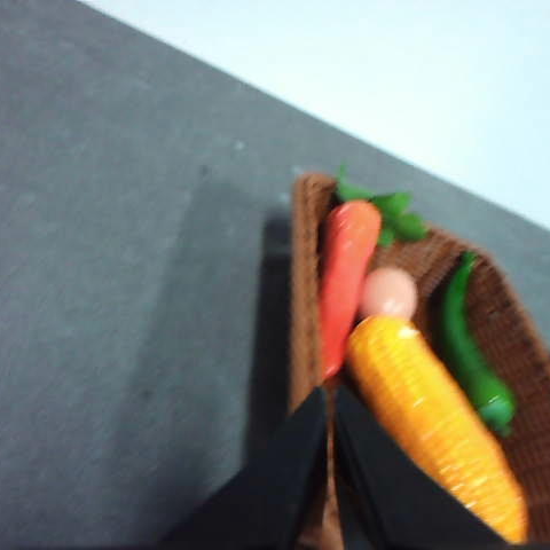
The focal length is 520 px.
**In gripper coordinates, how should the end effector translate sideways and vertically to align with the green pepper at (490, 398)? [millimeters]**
98mm right, 114mm down

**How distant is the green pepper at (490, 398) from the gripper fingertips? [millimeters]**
228mm

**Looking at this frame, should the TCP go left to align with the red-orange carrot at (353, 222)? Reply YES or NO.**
NO

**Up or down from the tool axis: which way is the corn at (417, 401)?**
down

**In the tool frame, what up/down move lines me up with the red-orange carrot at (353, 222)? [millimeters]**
22mm down

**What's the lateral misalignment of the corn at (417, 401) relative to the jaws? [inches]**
1.8in right

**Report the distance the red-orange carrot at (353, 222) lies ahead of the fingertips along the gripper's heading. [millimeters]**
250mm

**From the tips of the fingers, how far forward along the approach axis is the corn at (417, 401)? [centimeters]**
12.8cm

